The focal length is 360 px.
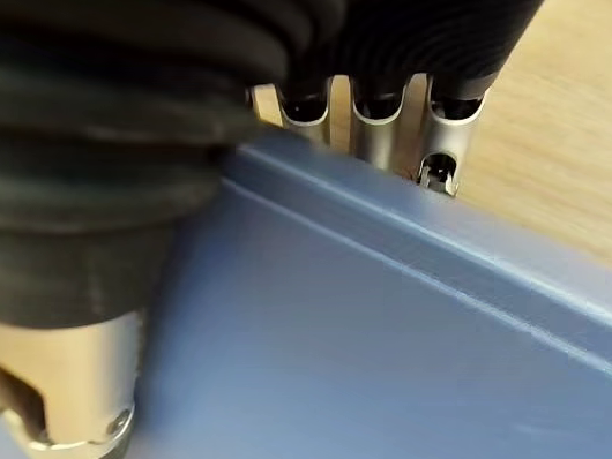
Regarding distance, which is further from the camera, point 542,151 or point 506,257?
point 542,151

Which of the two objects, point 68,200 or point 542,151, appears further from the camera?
point 542,151

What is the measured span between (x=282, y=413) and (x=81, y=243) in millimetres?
72

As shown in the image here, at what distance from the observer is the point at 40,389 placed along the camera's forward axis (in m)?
0.09

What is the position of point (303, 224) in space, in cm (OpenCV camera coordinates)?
(-0.1, -0.1, 8.8)

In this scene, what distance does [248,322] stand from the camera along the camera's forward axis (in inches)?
3.90

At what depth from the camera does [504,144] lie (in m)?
0.13

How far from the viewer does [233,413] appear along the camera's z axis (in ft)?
0.35

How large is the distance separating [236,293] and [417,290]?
0.05m

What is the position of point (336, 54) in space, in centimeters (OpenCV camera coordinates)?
(0.7, -4.3, 9.3)

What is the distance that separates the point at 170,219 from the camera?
74 mm

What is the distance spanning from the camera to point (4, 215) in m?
0.06

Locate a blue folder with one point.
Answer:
[402, 403]

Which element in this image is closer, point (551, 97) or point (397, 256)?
point (397, 256)

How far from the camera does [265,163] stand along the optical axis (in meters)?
0.09

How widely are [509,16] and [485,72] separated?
0.121 feet

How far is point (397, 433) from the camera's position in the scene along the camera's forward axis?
0.314ft

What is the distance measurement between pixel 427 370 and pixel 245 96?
7.6cm
